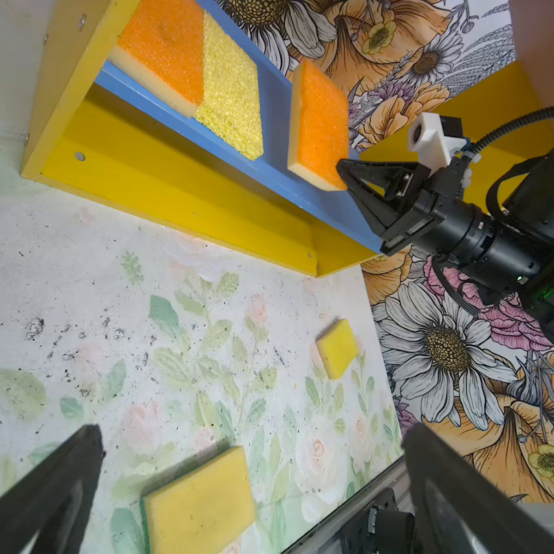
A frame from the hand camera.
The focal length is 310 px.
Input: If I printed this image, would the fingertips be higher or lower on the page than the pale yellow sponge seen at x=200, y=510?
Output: higher
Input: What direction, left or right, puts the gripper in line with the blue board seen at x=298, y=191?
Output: right
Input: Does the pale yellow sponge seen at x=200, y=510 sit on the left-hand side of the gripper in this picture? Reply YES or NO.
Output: YES
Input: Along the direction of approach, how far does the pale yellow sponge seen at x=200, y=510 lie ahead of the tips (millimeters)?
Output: 103 mm
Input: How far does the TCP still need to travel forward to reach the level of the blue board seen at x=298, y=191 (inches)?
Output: 12 in
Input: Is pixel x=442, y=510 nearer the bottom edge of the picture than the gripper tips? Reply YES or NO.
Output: YES
